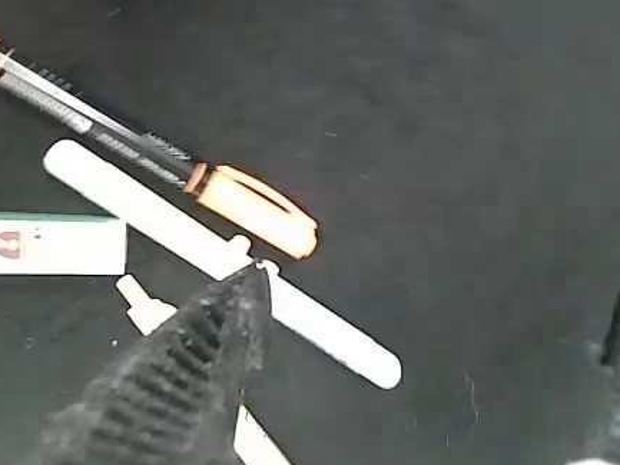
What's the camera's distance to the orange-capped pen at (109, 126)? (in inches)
8.3
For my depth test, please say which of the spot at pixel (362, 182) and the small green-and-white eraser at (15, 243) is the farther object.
spot at pixel (362, 182)
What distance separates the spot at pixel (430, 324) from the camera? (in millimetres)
251
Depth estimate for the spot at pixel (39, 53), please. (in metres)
0.209
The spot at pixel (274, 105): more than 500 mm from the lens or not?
No
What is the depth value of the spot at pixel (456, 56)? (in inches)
9.3
